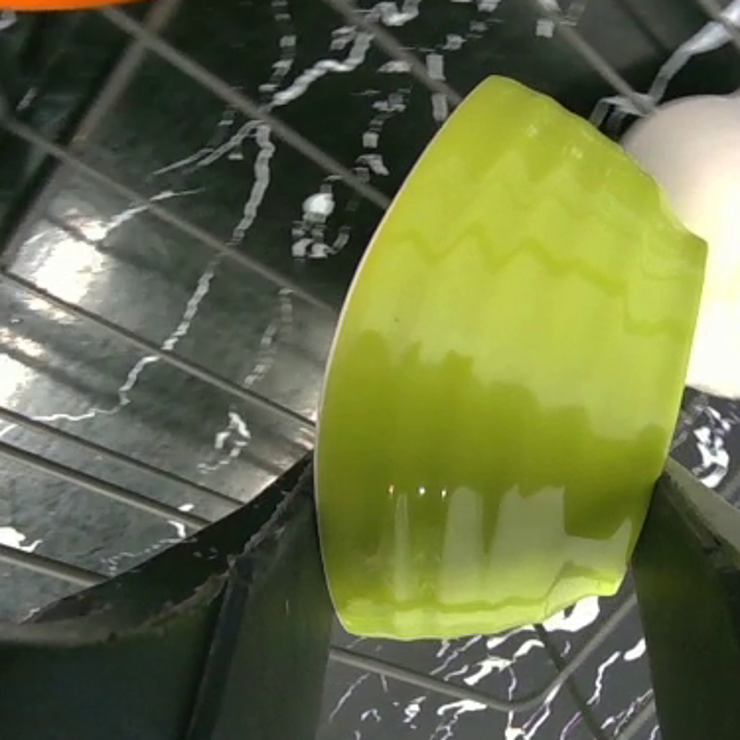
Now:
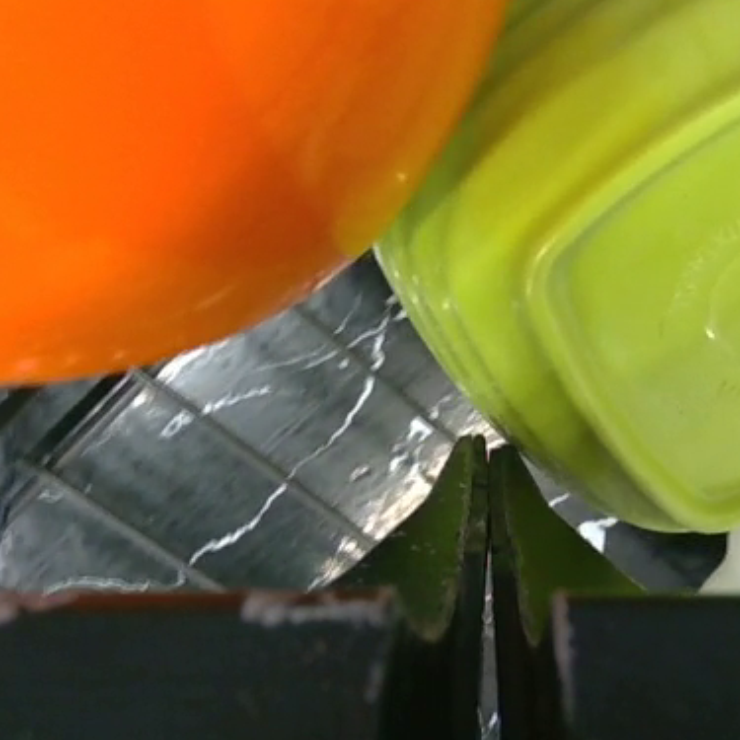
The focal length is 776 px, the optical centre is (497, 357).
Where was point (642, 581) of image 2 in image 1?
on the gripper
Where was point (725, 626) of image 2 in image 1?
on the gripper
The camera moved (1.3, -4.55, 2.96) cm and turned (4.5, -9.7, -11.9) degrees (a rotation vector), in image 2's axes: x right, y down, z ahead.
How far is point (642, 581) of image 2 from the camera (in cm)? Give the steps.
Match in image 1: it moves with the camera, so can't triangulate
Estimated depth: about 8.2 cm
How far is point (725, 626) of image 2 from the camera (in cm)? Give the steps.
Match in image 1: it moves with the camera, so can't triangulate
Estimated depth: about 3.3 cm
